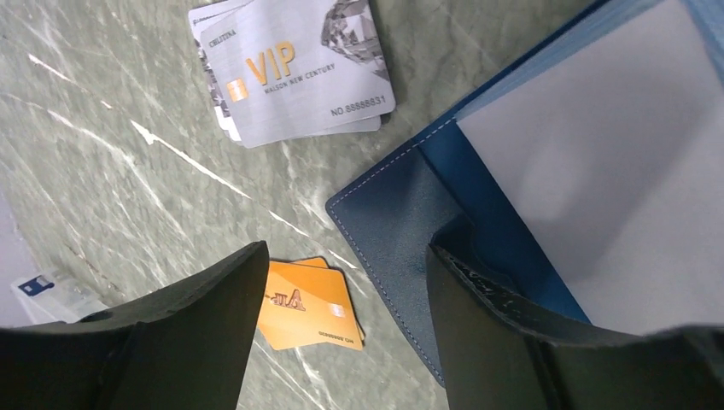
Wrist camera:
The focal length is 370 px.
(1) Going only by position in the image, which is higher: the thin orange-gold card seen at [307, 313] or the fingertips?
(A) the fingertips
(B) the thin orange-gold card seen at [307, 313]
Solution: A
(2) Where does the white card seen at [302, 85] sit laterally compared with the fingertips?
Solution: 18 mm to the left
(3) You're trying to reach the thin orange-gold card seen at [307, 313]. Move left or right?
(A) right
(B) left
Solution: B
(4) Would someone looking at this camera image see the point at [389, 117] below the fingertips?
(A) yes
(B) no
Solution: B
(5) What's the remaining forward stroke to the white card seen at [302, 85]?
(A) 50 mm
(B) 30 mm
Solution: A
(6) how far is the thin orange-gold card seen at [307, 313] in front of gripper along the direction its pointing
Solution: 9 mm
